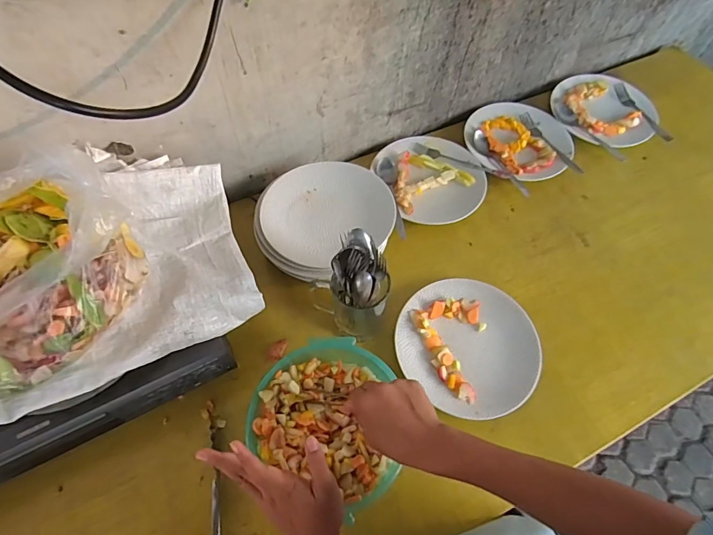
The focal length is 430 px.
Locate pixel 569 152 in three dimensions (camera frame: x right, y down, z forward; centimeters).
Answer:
(40.9, -22.2, 82.1)

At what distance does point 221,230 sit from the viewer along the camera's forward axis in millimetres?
588

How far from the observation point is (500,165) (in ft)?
2.557

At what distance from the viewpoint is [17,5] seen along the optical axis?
0.399m

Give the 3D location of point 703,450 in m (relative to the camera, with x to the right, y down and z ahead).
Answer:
(1.087, 0.574, 1.337)

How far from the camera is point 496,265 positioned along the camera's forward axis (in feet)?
2.301

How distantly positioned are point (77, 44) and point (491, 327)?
61.6 cm

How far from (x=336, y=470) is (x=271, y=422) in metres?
0.094

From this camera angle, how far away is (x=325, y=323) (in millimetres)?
637

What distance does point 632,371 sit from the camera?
621 millimetres

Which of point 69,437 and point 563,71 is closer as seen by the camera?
point 69,437

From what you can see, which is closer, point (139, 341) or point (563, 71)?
point (139, 341)

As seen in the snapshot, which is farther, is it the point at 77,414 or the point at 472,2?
the point at 472,2

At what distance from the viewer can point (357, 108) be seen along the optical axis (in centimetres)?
72.1

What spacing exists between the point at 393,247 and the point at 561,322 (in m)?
0.279

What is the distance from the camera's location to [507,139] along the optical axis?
820 millimetres

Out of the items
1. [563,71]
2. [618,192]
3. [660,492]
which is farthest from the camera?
[660,492]

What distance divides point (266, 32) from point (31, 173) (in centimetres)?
31.3

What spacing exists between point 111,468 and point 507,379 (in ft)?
1.735

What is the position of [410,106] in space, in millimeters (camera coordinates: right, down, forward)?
(98, -295, 781)

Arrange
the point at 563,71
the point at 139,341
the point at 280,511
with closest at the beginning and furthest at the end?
the point at 280,511 → the point at 139,341 → the point at 563,71

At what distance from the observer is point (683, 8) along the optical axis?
95.3cm

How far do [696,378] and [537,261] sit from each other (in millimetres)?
270
